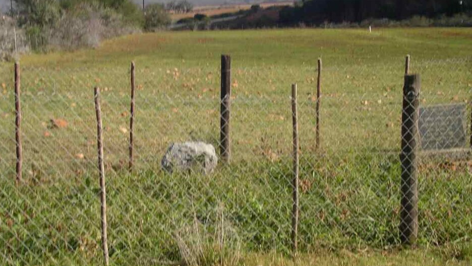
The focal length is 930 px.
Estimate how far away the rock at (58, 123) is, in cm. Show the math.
Edge pixels: (49, 123), (67, 123)
True size ≈ 28.5 cm
Apparent size = 67 - 49 = 18 px
Depth = focal length × true size / apparent size = 930 × 28.5 / 18 = 1472.5 cm
